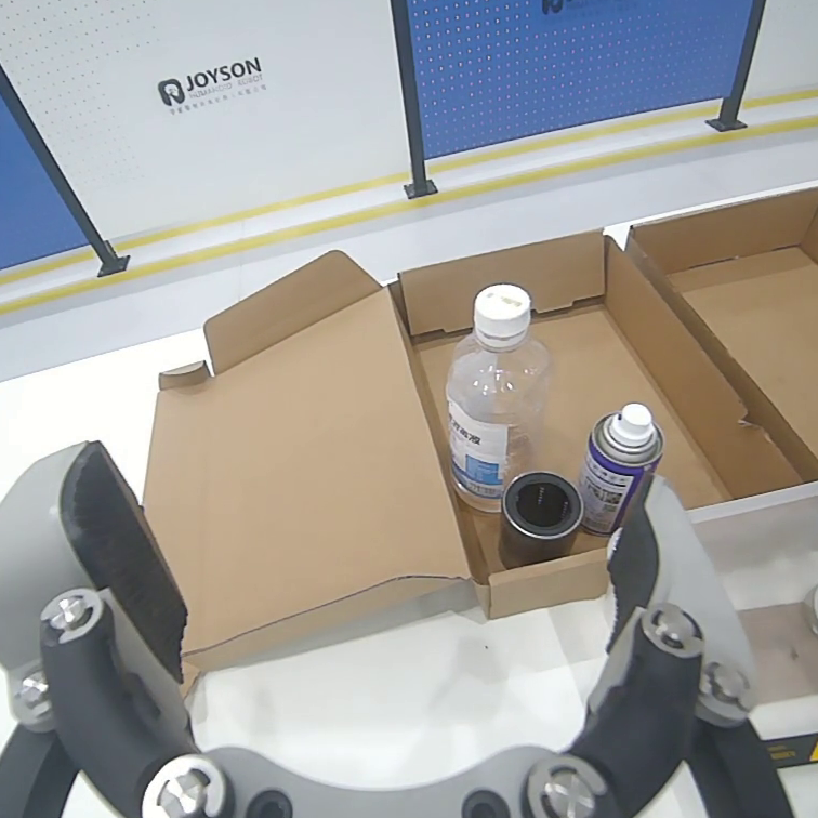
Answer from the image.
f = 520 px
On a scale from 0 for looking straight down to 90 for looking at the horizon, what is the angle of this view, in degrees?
41 deg.

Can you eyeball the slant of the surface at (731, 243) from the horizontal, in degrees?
83 deg.

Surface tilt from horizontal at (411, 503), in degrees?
15 deg.

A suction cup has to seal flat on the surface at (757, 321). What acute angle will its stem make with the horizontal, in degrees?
90 deg.

